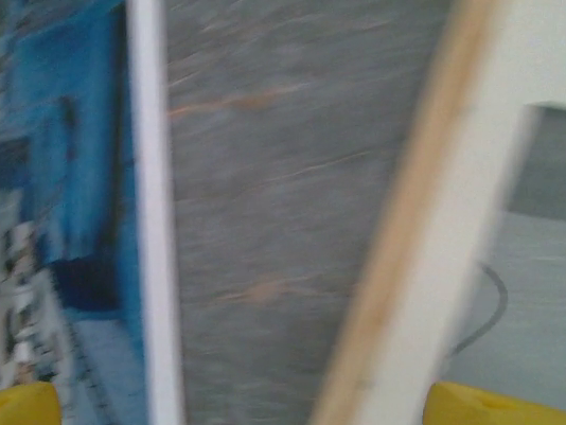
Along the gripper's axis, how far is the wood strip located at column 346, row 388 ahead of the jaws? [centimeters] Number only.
6.7
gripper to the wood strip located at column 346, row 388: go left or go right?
right
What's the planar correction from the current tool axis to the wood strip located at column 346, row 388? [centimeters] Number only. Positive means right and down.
(4.6, 6.2)
